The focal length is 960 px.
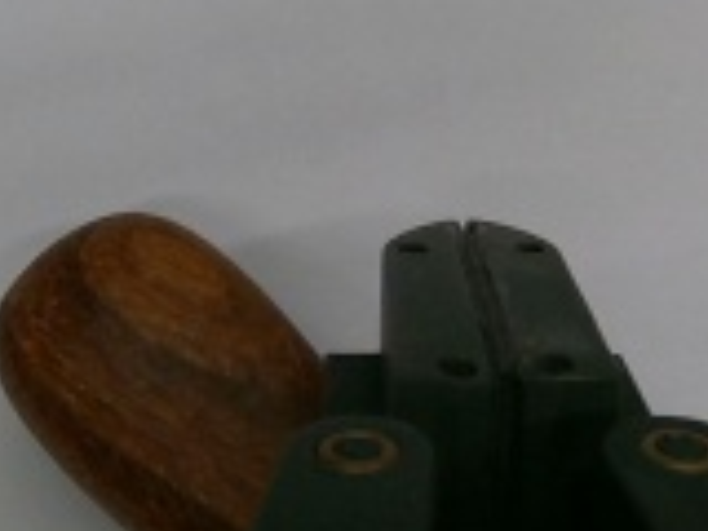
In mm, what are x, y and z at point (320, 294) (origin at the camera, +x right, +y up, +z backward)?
(-4, -4, -130)

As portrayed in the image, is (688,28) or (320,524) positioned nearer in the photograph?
(320,524)

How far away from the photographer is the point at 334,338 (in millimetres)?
128

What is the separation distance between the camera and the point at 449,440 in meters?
0.08

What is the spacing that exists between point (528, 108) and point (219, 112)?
0.04 meters

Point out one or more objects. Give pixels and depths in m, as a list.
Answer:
- brush handle (143, 360): 0.107 m

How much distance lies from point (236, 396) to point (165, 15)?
0.208ft

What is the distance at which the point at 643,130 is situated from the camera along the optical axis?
0.14 meters

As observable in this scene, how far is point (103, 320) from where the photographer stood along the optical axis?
108mm

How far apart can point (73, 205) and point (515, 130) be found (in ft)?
0.20

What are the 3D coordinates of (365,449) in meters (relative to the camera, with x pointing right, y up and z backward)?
(0.001, -0.014, -0.074)

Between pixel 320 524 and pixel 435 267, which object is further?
pixel 435 267

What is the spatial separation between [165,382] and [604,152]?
7.2cm

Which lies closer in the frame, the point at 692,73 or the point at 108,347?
the point at 108,347

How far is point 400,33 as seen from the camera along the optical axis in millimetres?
142

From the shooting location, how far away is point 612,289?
133 millimetres

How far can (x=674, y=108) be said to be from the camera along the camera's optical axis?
0.14 metres

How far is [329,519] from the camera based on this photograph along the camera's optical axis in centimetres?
6.5
